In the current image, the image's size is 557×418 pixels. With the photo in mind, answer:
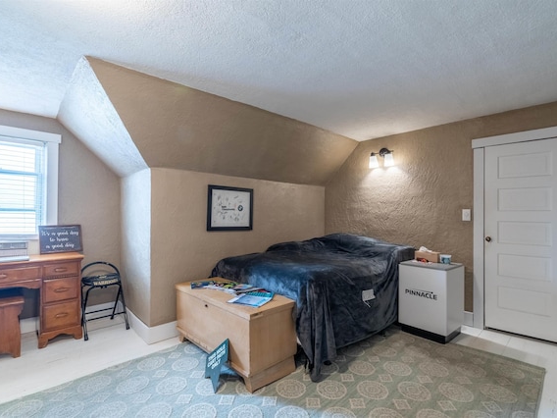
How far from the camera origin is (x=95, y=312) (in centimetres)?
339

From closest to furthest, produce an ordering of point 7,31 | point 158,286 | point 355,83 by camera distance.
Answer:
point 7,31 → point 355,83 → point 158,286

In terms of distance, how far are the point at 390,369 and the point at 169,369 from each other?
5.48 ft

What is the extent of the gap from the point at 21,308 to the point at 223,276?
1672 millimetres

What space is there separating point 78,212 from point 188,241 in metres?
1.36

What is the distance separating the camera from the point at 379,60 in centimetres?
200

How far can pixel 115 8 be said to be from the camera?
1.53 metres

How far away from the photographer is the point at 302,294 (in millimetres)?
2204

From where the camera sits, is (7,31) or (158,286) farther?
(158,286)

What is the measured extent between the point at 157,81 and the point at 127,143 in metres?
0.67

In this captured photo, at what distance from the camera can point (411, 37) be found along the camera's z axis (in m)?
1.75

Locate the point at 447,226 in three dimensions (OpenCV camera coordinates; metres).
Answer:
(1.88, 0.19, 3.29)

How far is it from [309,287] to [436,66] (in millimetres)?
1814

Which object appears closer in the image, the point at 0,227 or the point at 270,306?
the point at 270,306

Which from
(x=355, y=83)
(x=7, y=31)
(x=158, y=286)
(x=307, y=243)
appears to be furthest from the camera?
(x=307, y=243)

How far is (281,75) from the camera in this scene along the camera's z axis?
2.23m

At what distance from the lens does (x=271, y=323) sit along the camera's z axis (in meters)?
2.08

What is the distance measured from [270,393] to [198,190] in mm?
2010

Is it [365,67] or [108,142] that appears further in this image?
[108,142]

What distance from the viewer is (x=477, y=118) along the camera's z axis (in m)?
3.10

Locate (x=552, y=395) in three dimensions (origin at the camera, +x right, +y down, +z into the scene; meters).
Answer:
(1.78, 1.21, 1.90)

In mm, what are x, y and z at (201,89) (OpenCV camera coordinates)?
(-639, -992, 2500)

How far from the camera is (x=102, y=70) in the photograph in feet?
6.87
